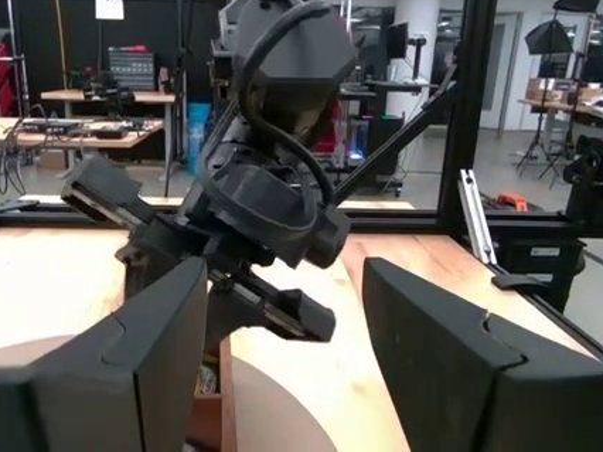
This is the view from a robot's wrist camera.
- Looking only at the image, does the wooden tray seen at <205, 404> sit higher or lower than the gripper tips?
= lower
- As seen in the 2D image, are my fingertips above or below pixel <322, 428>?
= above
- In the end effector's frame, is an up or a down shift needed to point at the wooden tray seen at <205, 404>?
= down
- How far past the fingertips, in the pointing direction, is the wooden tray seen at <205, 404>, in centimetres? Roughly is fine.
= 13
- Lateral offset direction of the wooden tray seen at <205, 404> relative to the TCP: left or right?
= left
